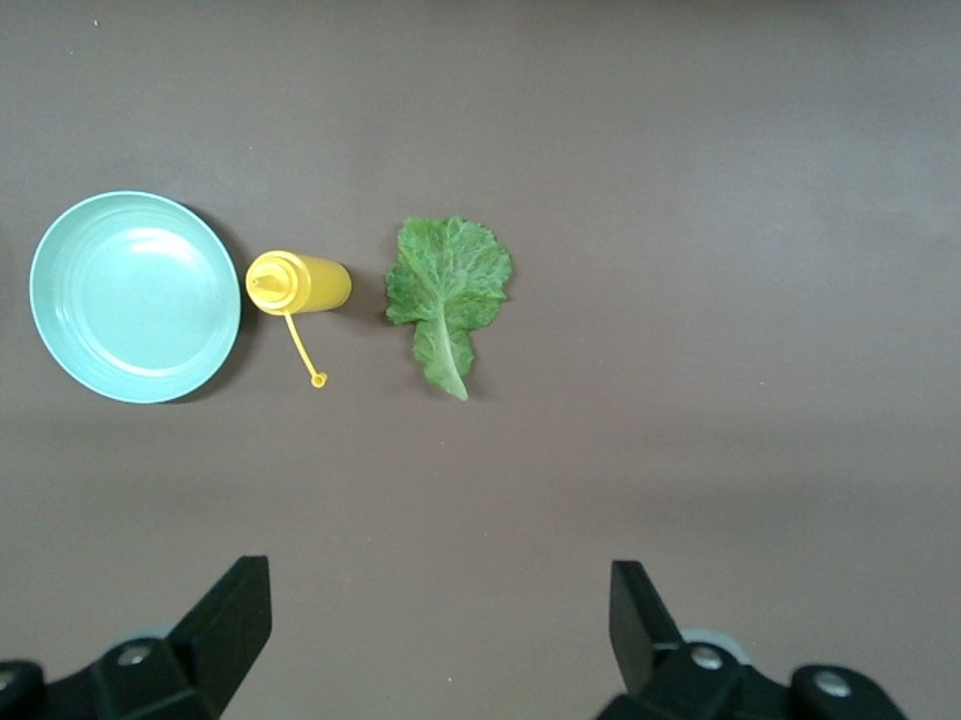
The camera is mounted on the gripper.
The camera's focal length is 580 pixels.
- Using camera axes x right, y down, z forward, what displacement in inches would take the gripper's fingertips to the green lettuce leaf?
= [-0.9, -5.2, 14.9]
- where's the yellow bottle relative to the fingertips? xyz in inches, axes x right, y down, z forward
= [-4.8, -4.6, 10.1]
